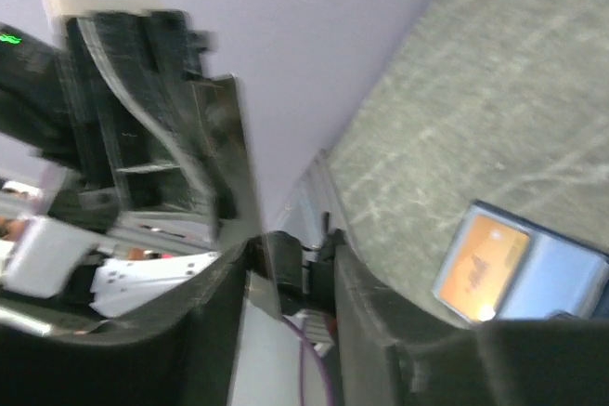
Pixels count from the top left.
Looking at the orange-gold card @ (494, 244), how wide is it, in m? 0.054 m wide.
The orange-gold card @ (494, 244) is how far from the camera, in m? It's 0.346 m away.
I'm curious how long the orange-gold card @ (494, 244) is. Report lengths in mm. Estimated 87 mm.
